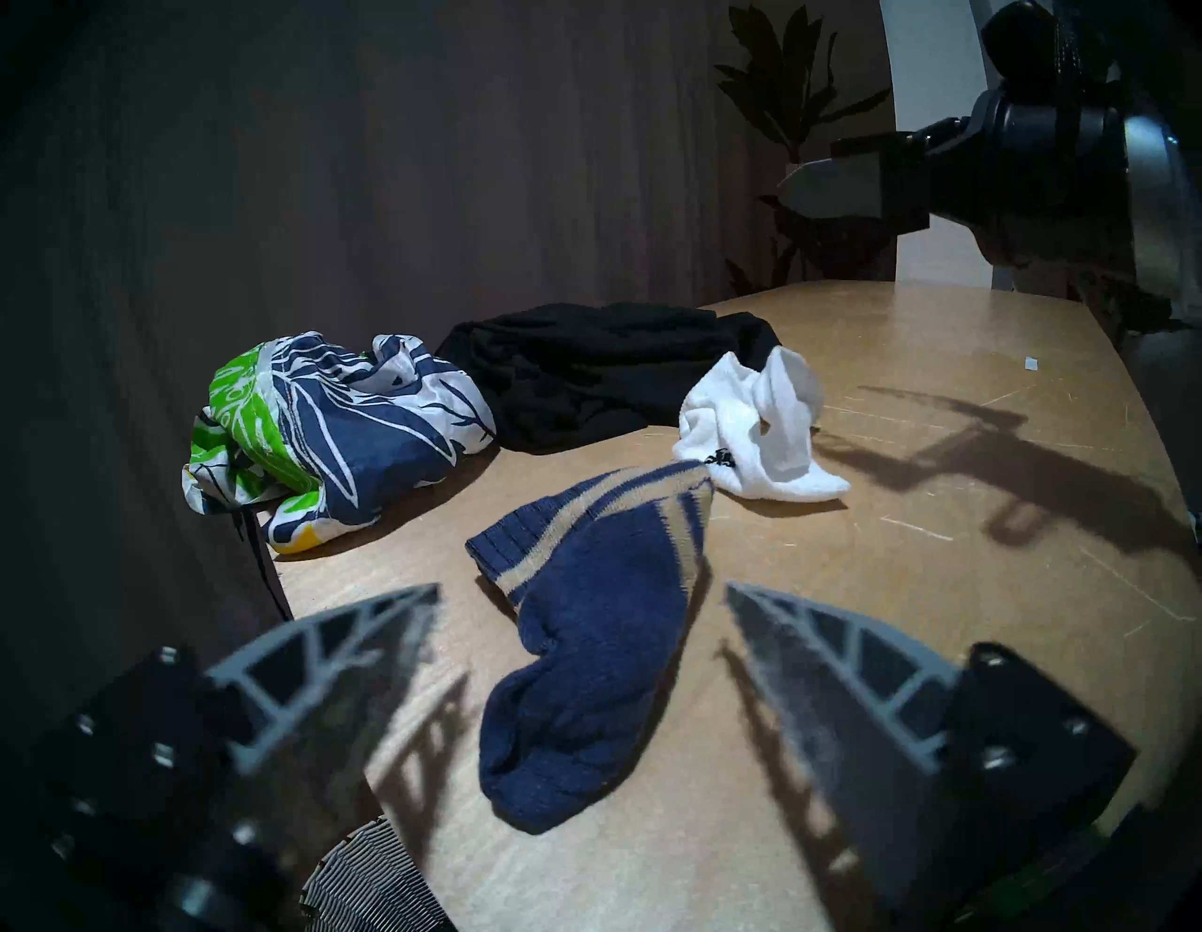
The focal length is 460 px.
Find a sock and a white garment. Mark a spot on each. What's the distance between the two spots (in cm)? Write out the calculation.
Sock: pixel (594, 564), depth ≈ 12.8 cm
White garment: pixel (724, 409), depth ≈ 24.2 cm
Difference across the image ≈ 9.0 cm
Depth difference = 24.2 − 12.8 = 11.4 cm
Straight-line distance = √(difference across the image² + depth difference²) = √(9.0² + 11.4²) = 14.5 cm
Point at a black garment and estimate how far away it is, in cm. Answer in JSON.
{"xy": [569, 376], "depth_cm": 32.2}
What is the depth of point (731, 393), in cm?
25.3
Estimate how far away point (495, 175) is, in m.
1.014
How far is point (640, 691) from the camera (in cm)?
10.7
